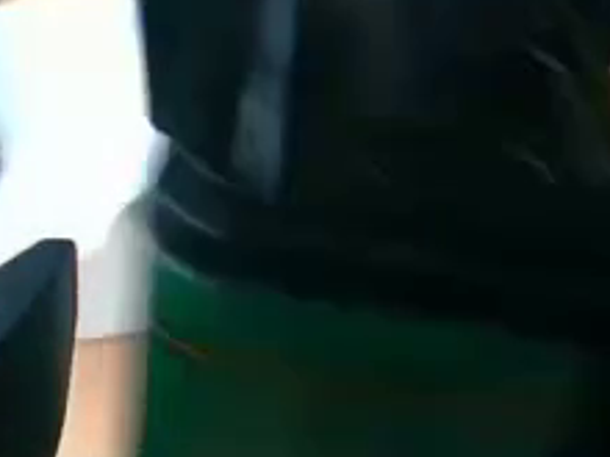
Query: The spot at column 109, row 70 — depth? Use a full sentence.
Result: From the viewpoint of this photo, the spot at column 109, row 70 is 407 mm away.
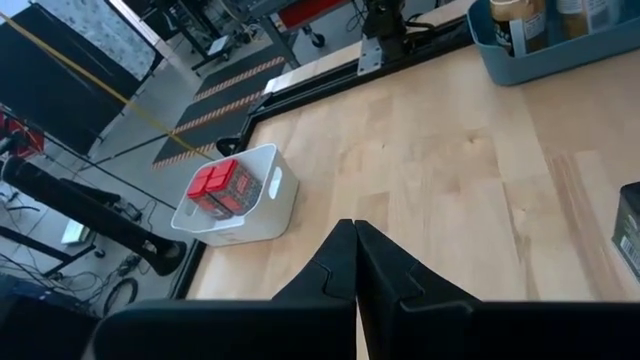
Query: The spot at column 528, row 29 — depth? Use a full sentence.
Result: From the viewpoint of this photo, the spot at column 528, row 29 is 409 mm away.
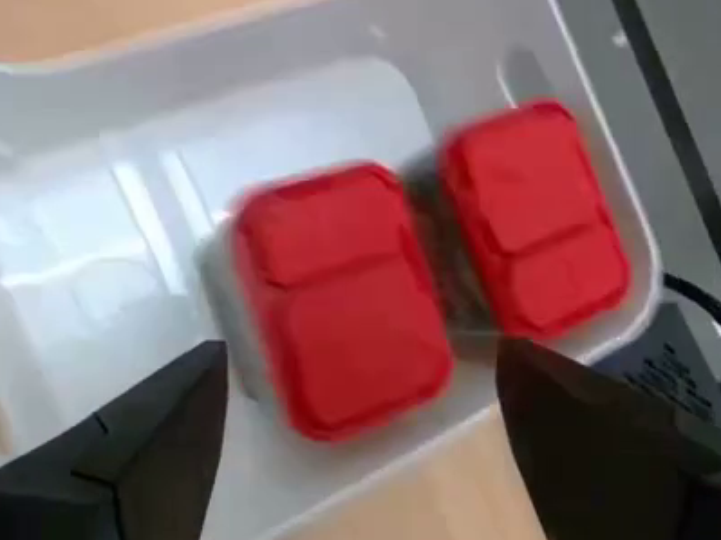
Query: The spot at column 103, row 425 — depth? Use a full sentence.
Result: From the viewpoint of this photo, the spot at column 103, row 425 is 67 mm away.
